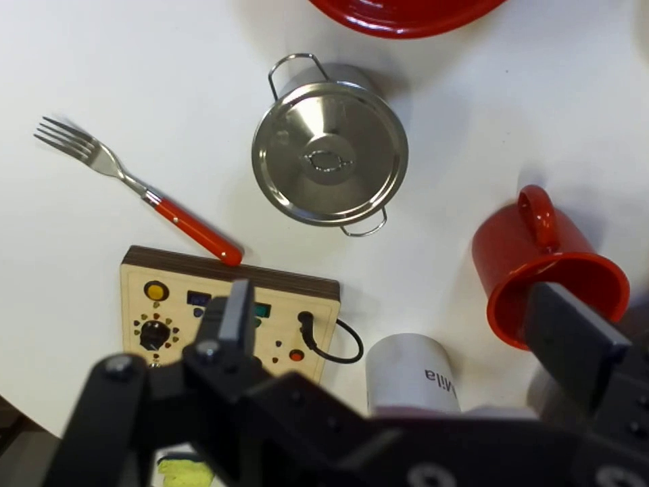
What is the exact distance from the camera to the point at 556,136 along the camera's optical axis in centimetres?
37.9

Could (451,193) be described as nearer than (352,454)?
No

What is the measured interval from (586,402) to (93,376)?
0.123 metres

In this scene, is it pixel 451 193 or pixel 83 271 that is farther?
pixel 83 271

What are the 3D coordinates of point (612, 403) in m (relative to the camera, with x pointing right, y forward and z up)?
(0.054, 0.096, -0.030)

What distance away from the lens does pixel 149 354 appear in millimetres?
481

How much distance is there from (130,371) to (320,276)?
35.6 cm

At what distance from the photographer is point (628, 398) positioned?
98 millimetres

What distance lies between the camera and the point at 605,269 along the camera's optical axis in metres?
0.342

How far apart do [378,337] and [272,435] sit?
416 millimetres

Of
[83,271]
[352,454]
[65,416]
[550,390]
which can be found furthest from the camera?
[65,416]

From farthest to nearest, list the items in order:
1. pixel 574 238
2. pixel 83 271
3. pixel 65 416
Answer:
pixel 65 416
pixel 83 271
pixel 574 238

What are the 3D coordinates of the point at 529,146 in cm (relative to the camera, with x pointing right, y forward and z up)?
(15.4, 38.4, 7.3)

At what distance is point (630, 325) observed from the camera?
1.319 feet

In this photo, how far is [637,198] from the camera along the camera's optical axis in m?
0.406

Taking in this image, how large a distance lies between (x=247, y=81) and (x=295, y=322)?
8.42 inches

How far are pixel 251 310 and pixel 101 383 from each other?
0.156 feet

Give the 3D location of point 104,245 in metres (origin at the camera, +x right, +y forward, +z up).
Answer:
(-0.201, 0.442, -0.002)

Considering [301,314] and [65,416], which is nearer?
[301,314]

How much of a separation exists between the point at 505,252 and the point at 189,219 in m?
0.252

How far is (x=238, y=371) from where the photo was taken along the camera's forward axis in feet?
0.353

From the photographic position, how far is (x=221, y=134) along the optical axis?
1.247ft

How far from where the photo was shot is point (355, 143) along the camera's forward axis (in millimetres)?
313
